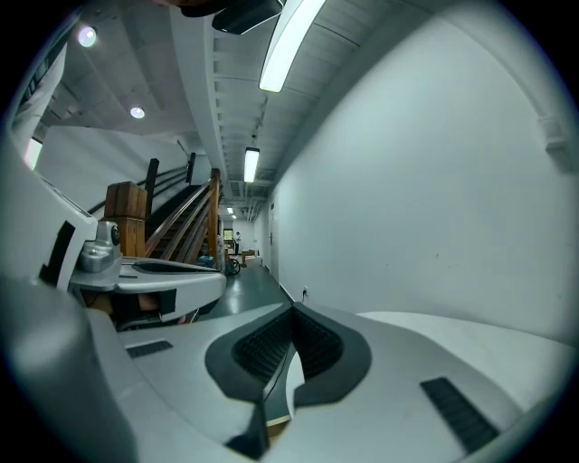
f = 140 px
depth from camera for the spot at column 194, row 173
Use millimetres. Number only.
3748
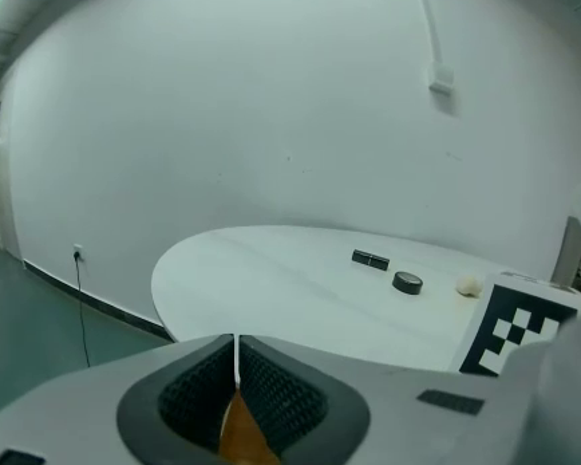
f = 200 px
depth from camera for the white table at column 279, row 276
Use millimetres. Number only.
311
